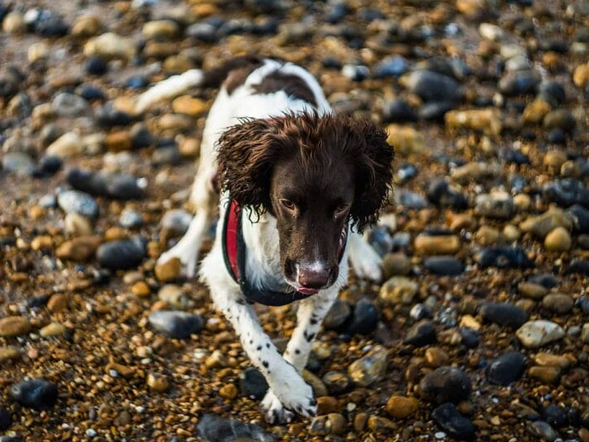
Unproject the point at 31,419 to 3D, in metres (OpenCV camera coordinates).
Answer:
(-1.15, 0.87, 3.40)

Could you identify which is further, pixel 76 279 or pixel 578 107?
pixel 578 107

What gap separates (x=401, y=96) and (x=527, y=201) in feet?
4.22

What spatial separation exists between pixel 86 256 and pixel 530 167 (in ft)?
8.98

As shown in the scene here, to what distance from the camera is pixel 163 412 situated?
352 cm

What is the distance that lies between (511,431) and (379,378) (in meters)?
0.64

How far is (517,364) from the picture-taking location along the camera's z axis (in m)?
3.68

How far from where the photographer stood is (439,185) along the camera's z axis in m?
4.71

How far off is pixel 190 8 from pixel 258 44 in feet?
2.35

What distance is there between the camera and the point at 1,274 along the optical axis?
4.18 metres

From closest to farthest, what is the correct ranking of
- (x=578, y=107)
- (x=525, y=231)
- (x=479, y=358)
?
(x=479, y=358), (x=525, y=231), (x=578, y=107)

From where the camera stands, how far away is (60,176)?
496 centimetres

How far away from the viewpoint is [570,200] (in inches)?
181

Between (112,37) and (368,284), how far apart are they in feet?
10.0

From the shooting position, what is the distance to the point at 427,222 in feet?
15.1

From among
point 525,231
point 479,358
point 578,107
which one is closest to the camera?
point 479,358

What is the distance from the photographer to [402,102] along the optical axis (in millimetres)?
5266

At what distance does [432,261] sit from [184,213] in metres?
1.51

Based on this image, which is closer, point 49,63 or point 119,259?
point 119,259

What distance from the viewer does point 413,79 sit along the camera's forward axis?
18.0 feet

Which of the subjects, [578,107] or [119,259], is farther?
[578,107]

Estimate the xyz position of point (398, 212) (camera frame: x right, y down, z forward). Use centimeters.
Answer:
(61, -5, 465)

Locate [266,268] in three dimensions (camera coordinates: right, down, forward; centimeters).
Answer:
(-12, 21, 342)
